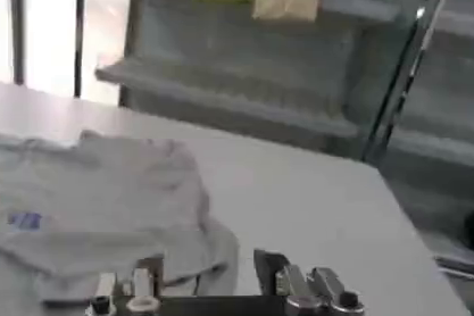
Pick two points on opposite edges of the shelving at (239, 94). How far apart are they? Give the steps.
Actual span ≈ 86.3 cm
Edges: (109, 65), (345, 118)
Span in the image = √((345 - 109)² + (118 - 65)²) = 242 px
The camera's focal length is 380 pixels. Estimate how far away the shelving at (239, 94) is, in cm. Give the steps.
Depth = focal length × actual span / span in the image = 380 × 86.3 / 242 = 135.5 cm
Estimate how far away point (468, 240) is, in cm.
143.3
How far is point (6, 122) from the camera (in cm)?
61.5
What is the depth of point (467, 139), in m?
1.460
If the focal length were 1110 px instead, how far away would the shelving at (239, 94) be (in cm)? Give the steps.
Depth = focal length × actual span / span in the image = 1110 × 86.3 / 242 = 395.8 cm
